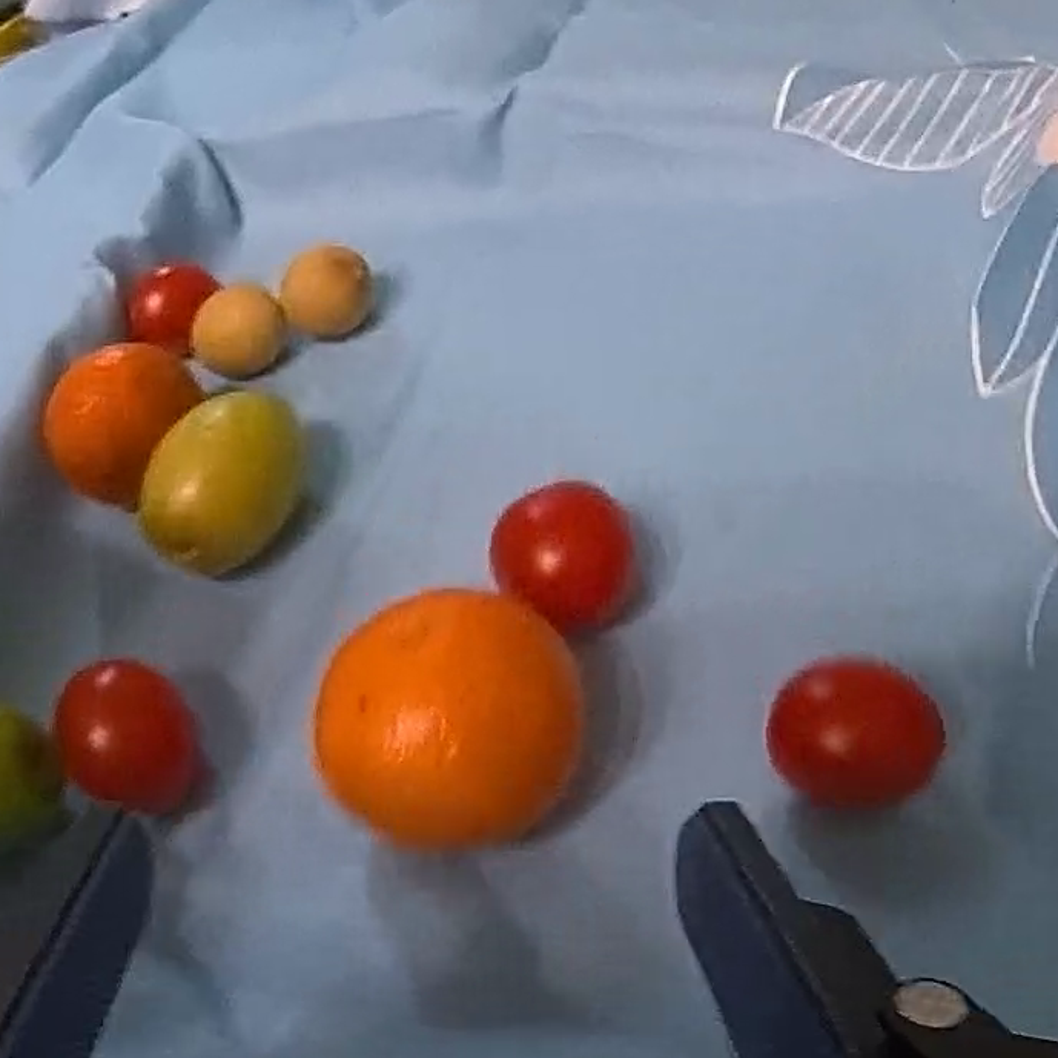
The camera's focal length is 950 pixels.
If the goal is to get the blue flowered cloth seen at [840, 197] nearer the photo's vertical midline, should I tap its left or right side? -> Right
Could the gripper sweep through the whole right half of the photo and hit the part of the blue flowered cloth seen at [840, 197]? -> Yes
